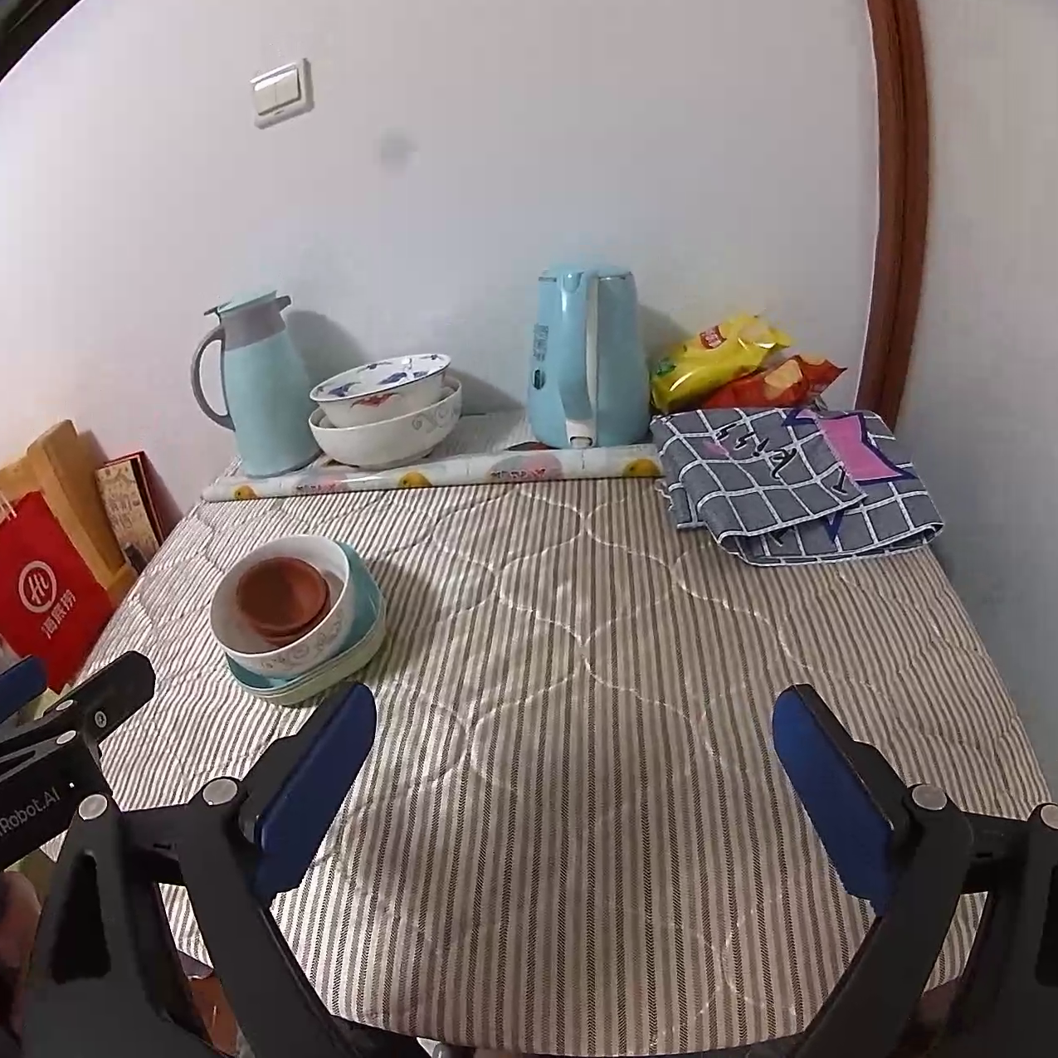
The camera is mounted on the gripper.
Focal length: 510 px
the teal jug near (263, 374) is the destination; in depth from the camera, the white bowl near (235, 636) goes farther
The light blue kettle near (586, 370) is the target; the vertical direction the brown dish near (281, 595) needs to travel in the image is up.
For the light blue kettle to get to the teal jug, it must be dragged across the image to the left.
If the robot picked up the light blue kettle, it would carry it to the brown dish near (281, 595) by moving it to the left in the frame.
